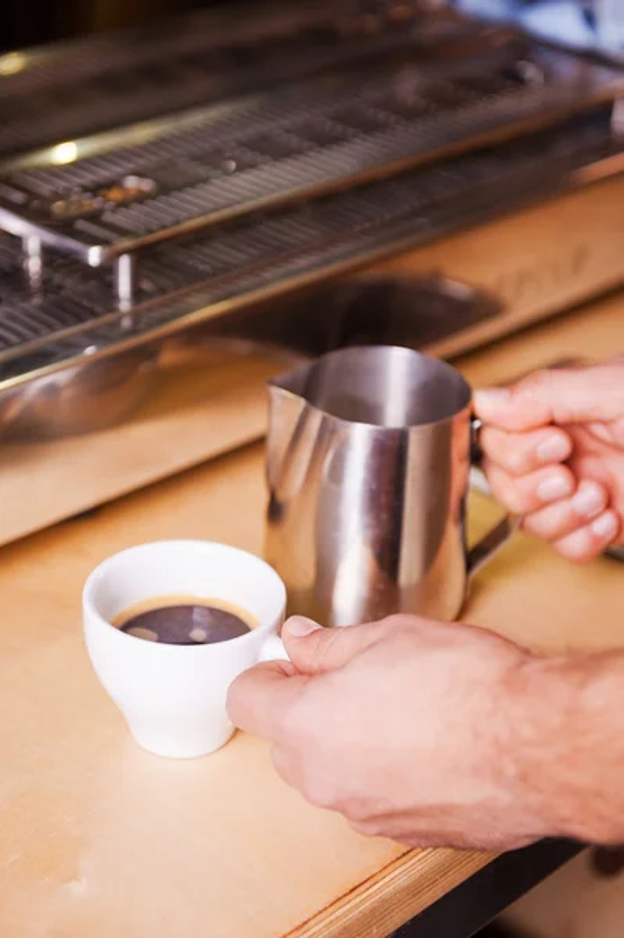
Prompt: What's the as-the-crow-flies distance from the white espresso cup at (179, 671) to the stainless steel milk pitcher at (372, 486)?
Response: around 12.5cm

Prompt: How far back from the lens is the white espresso cup at (179, 671)?
Response: around 86.1cm

Prompt: Check whether the distance from the camera to the stainless steel milk pitcher at (372, 486) exceeds 200cm. Reply YES or NO.
Response: NO

Prompt: i need the depth for the spot at (618, 299)
Response: around 135.4cm

Prompt: Give the depth of the spot at (258, 708) relative to the camera.
Response: around 83.9cm

Prompt: distance from camera to the spot at (559, 232)?
Response: around 122.9cm

Prompt: Determine the distance from the spot at (559, 232) to the spot at (618, 299).
Response: around 13.8cm

